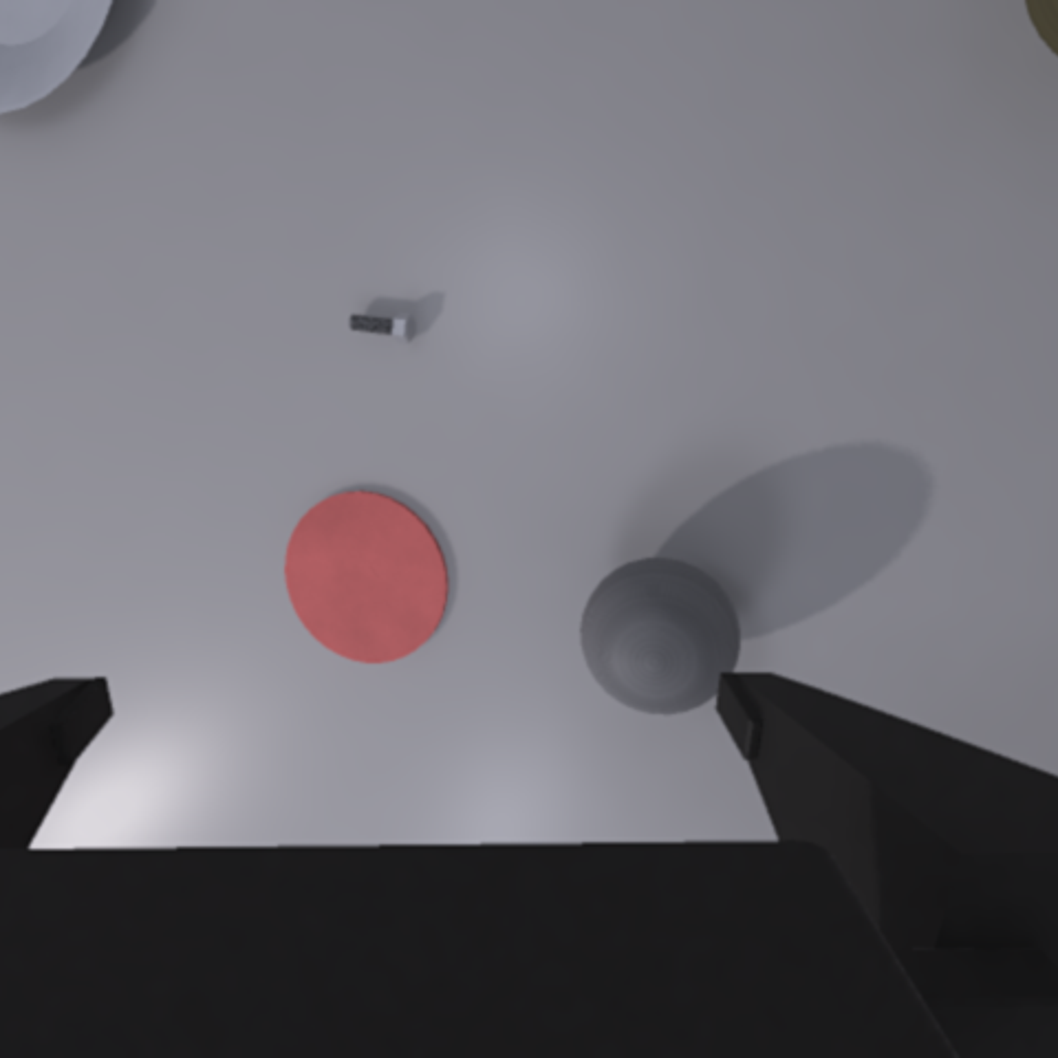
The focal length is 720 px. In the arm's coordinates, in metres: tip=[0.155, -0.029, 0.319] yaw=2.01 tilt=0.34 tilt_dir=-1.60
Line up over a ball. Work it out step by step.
Ball: pixel (660, 635)
Spot straight below the gripper: (592, 502)
Offset right in the image ≈ 0.036 m
Offset up in the image ≈ -0.041 m
Image right, in the arm's axes = (cos(yaw), sin(yaw)) = (cos(2.01), sin(2.01)) = (-0.425, 0.905)
Image up, in the arm's axes = (-sin(yaw), cos(yaw)) = (-0.905, -0.425)
Move = offset right × image right + offset up × image up = 0.036 × (-0.425, 0.905) + (-0.041) × (-0.905, -0.425) = (0.022, 0.050) m
New position = tip + move = (0.155, -0.029) + (0.022, 0.050) = (0.177, 0.021) m
Distance to move = √(0.022² + 0.050²) = 0.055 m
Lined up before moving (within 0.02 m)? 0.055 ≥ 0.02, so no
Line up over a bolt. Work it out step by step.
Bolt: pixel (386, 327)
Spot straight below the gripper: (592, 502)
Offset right in the image ≈ -0.099 m
Offset up in the image ≈ 0.082 m
Image right, in the arm's axes = (cos(yaw), sin(yaw)) = (cos(2.01), sin(2.01)) = (-0.425, 0.905)
Image up, in the arm's axes = (-sin(yaw), cos(yaw)) = (-0.905, -0.425)
Move = offset right × image right + offset up × image up = -0.099 × (-0.425, 0.905) + 0.082 × (-0.905, -0.425) = (-0.032, -0.124) m
New position = tip + move = (0.155, -0.029) + (-0.032, -0.124) = (0.123, -0.153) m
Distance to move = √((-0.032)² + (-0.124)²) = 0.128 m
Lined up before moving (within 0.02 m)? 0.128 ≥ 0.02, so no
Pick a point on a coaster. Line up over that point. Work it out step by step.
Coaster: pixel (366, 576)
Spot straight below the gripper: (592, 502)
Offset right in the image ≈ -0.117 m
Offset up in the image ≈ -0.044 m
Image right, in the arm's axes = (cos(yaw), sin(yaw)) = (cos(2.01), sin(2.01)) = (-0.425, 0.905)
Image up, in the arm's axes = (-sin(yaw), cos(yaw)) = (-0.905, -0.425)
Move = offset right × image right + offset up × image up = -0.117 × (-0.425, 0.905) + (-0.044) × (-0.905, -0.425) = (0.090, -0.087) m
New position = tip + move = (0.155, -0.029) + (0.090, -0.087) = (0.245, -0.116) m
Distance to move = √(0.090² + (-0.087)²) = 0.125 m
Lined up before moving (within 0.02 m)? 0.125 ≥ 0.02, so no
